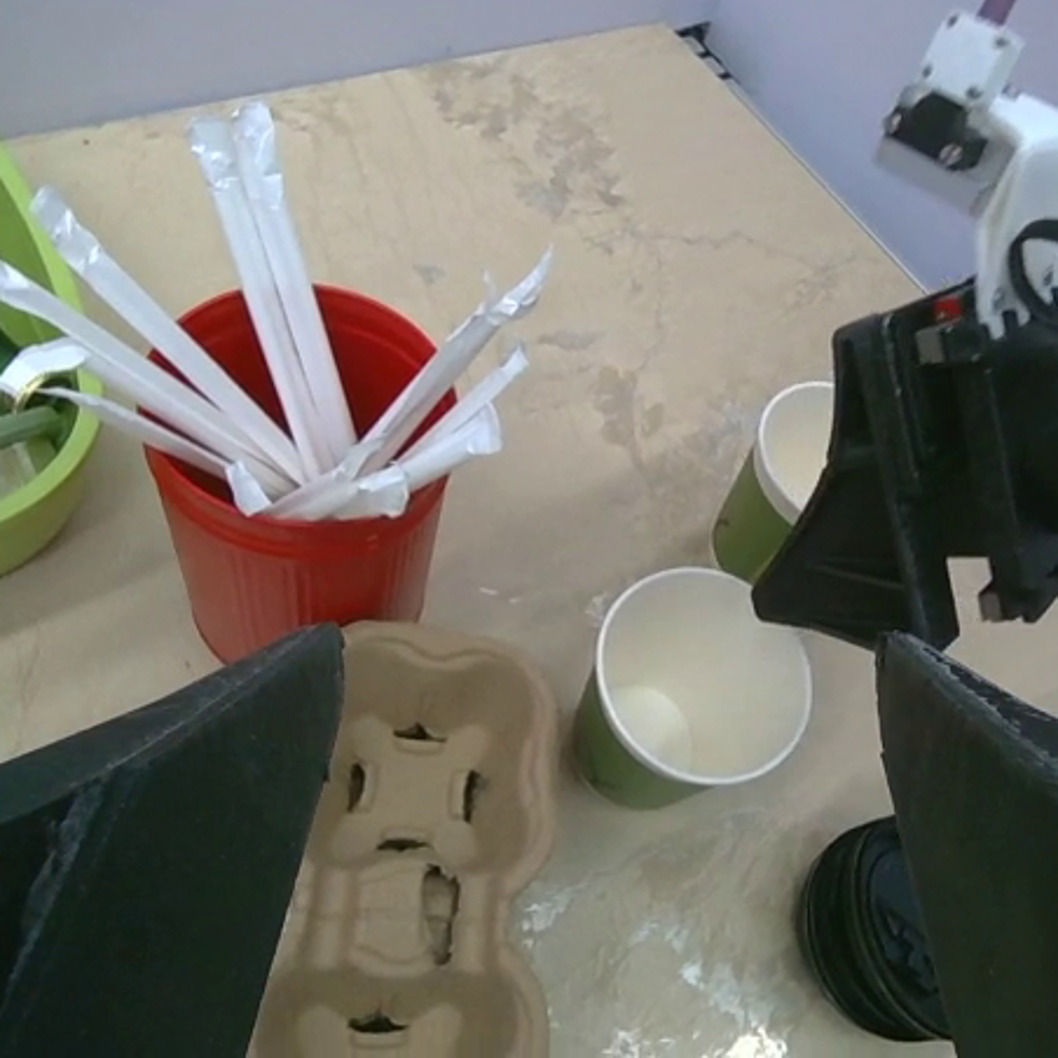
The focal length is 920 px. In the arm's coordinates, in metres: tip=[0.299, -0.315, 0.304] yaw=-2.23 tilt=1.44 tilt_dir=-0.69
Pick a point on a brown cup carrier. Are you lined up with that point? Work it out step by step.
Brown cup carrier: pixel (399, 963)
Going straight down, the gripper lands at: (464, 901)
Error right in the image ≈ -0.020 m
Error up in the image ≈ -0.021 m
Image right, in the arm's axes = (cos(yaw), sin(yaw)) = (cos(-2.23), sin(-2.23)) = (-0.612, -0.790)
Image up, in the arm's axes = (-sin(yaw), cos(yaw)) = (0.790, -0.612)
Move = error right * image right + error up * image up = -0.020 * (-0.612, -0.790) + (-0.021) * (0.790, -0.612) = (-0.004, 0.029) m
Target = tip + move = (0.299, -0.315) + (-0.004, 0.029) = (0.295, -0.286) m
Length of the move = sqrt((-0.004)^2 + 0.029^2) = 0.029 m
Lined up (within 0.02 m)? 0.029 >= 0.02, so no
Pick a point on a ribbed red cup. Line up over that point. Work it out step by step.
Ribbed red cup: pixel (263, 579)
Going straight down, the gripper lands at: (464, 901)
Error right in the image ≈ -0.086 m
Error up in the image ≈ 0.096 m
Image right, in the arm's axes = (cos(yaw), sin(yaw)) = (cos(-2.23), sin(-2.23)) = (-0.612, -0.790)
Image up, in the arm's axes = (-sin(yaw), cos(yaw)) = (0.790, -0.612)
Move = error right * image right + error up * image up = -0.086 * (-0.612, -0.790) + 0.096 * (0.790, -0.612) = (0.128, 0.009) m
Target = tip + move = (0.299, -0.315) + (0.128, 0.009) = (0.427, -0.306) m
Length of the move = sqrt(0.128^2 + 0.009^2) = 0.128 m
Lined up to begin with (within 0.02 m)? 0.128 >= 0.02, so no
